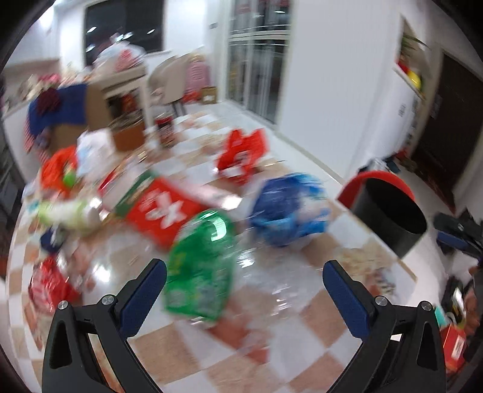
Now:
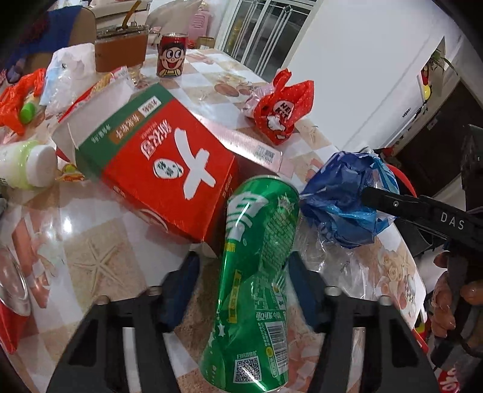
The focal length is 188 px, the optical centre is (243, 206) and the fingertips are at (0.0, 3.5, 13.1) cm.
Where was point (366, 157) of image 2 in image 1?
[288, 178]
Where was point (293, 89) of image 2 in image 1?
[248, 140]
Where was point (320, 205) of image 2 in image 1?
[257, 221]
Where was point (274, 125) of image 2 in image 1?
[231, 174]
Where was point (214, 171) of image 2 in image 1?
[185, 211]
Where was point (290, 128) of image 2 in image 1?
[250, 171]
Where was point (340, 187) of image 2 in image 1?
[268, 205]
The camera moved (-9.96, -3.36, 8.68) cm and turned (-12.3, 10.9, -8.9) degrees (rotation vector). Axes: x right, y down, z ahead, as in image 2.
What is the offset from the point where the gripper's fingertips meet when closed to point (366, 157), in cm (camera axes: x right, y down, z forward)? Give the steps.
Same point in image 1: (288, 178)
Lens distortion: too large to triangulate
Estimated depth ≈ 14.9 cm
Right of the camera ≈ 11.9 cm
Down from the camera ≈ -4.8 cm
Offset = (right, down, depth) - fingertips = (11.9, -4.8, 14.9) - (0.0, 3.5, 13.1) = (11.9, -8.3, 1.8) cm
Between the fingers? no
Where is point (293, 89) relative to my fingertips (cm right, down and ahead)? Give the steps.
Same point in image 1: (248, 140)
Lens distortion: too large to triangulate
Estimated depth ≈ 22.1 cm
Right of the camera ≈ 7.2 cm
Down from the camera ≈ -16.8 cm
Offset = (right, down, depth) - fingertips = (7.2, -16.8, 22.1) - (0.0, 3.5, 13.1) = (7.2, -20.3, 9.0) cm
Between the fingers? no
